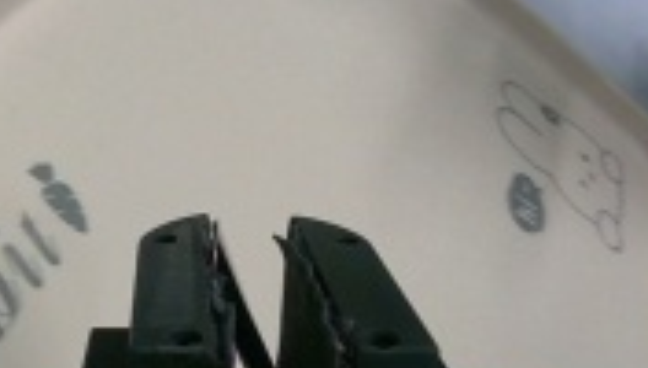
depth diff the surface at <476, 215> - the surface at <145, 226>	98mm
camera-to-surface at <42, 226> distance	174mm
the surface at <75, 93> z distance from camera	204mm
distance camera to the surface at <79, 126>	198mm
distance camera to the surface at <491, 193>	307mm
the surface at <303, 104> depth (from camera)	266mm
